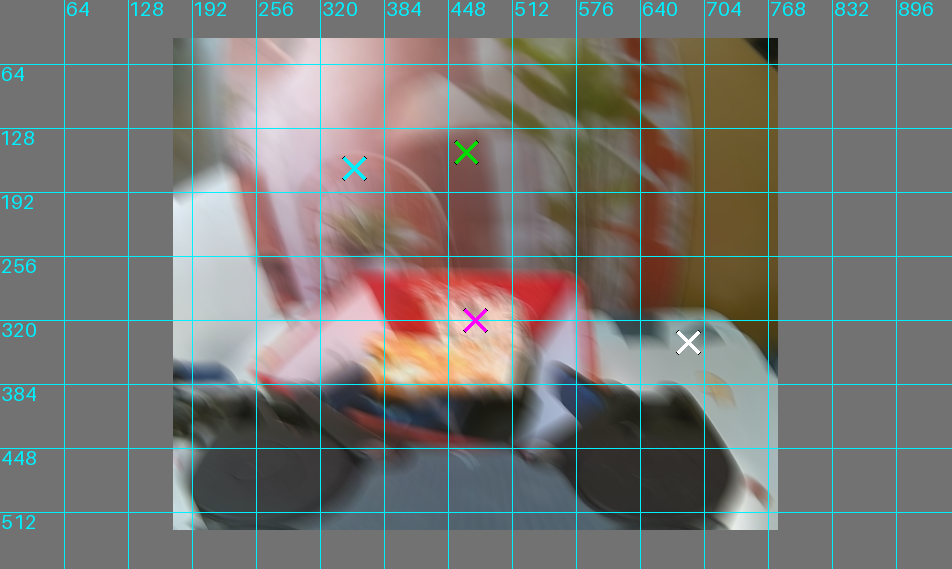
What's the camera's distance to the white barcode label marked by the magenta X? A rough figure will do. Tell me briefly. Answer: It's about 38 cm away.
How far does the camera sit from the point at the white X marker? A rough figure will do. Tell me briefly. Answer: About 34 cm from the camera.
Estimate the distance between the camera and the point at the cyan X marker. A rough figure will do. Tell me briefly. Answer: About 56 cm from the camera.
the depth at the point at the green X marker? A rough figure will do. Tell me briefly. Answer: Depth: 49 cm.
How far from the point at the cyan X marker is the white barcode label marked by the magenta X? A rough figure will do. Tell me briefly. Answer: About 46 cm, straight-line.
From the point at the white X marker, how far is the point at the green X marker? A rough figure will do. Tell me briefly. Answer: Looks like 52 cm.
